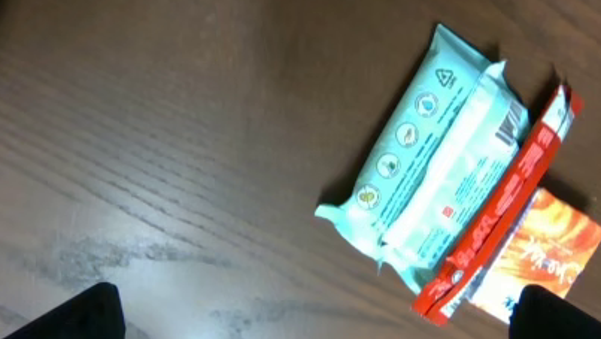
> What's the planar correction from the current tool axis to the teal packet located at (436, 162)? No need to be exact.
6cm to the right and 5cm down
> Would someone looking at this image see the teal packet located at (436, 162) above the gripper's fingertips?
yes
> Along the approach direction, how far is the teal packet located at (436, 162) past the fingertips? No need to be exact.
15cm
